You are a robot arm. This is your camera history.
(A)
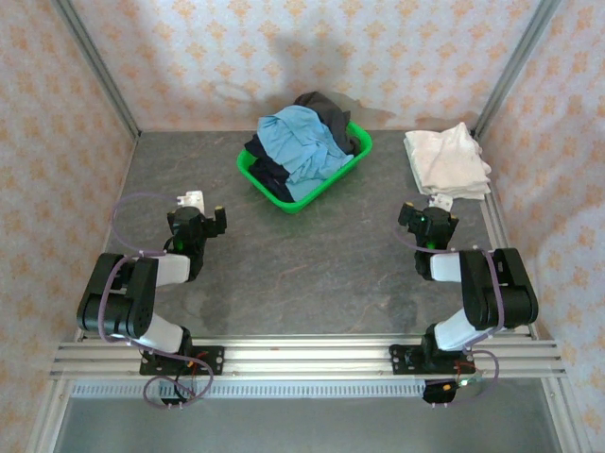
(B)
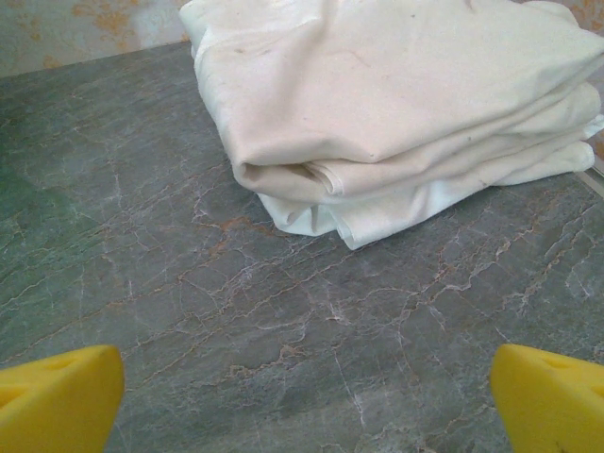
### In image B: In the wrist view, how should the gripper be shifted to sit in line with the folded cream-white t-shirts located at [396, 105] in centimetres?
right: 4.7, up: 4.4

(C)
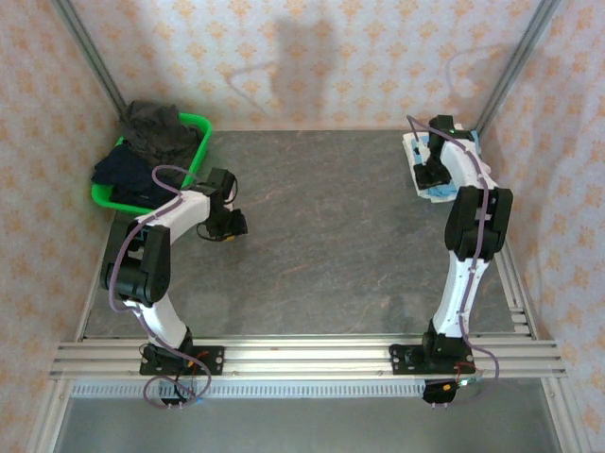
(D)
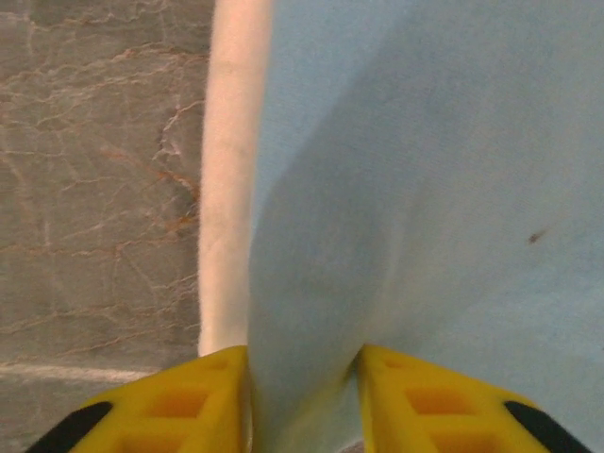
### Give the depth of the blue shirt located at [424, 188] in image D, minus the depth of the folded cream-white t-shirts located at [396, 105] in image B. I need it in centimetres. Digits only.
-7.1

